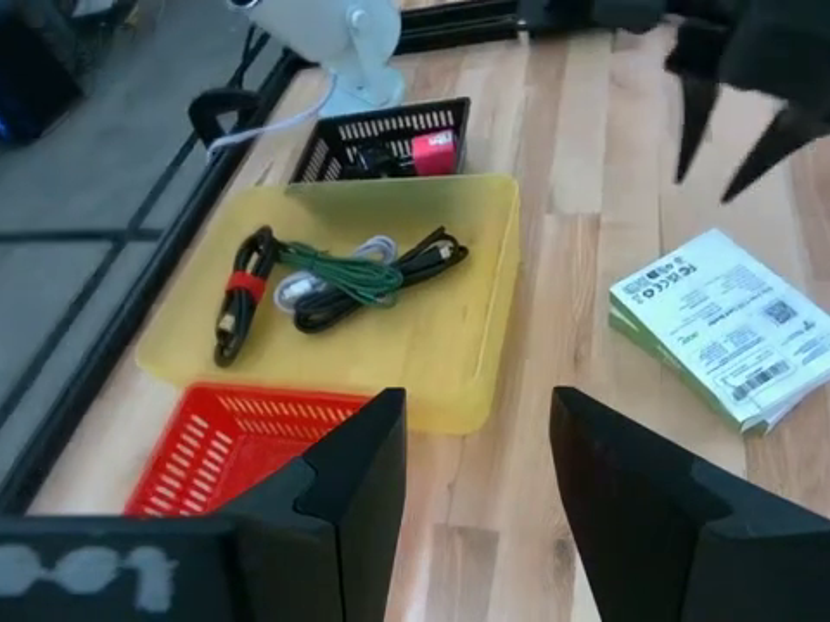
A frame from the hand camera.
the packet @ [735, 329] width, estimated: 11.8 centimeters
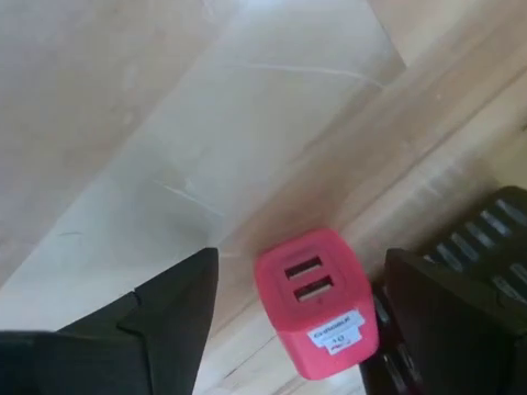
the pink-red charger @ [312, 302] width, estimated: 3.2 centimeters
